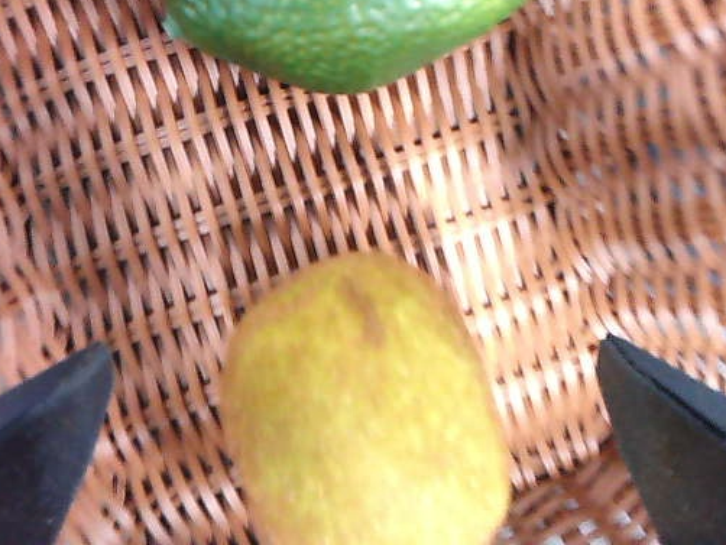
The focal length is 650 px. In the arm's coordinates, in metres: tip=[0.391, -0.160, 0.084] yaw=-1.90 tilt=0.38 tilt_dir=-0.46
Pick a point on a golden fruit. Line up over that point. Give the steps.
Golden fruit: at (362, 406)
Going straight down, the gripper lands at: (362, 352)
Gap right in the image ≈ 0.000 m
Gap up in the image ≈ -0.009 m
Image right, in the arm's axes = (cos(yaw), sin(yaw)) = (cos(-1.90), sin(-1.90)) = (-0.323, -0.946)
Image up, in the arm's axes = (-sin(yaw), cos(yaw)) = (0.946, -0.323)
Move = gap right * image right + gap up * image up = 0.000 * (-0.323, -0.946) + (-0.009) * (0.946, -0.323) = (-0.009, 0.003) m
Target = tip + move = (0.391, -0.160) + (-0.009, 0.003) = (0.382, -0.157) m
Length of the move = sqrt((-0.009)^2 + 0.003^2) = 0.009 m
Lined up before the move (within 0.02 m)? 0.009 < 0.02, so yes
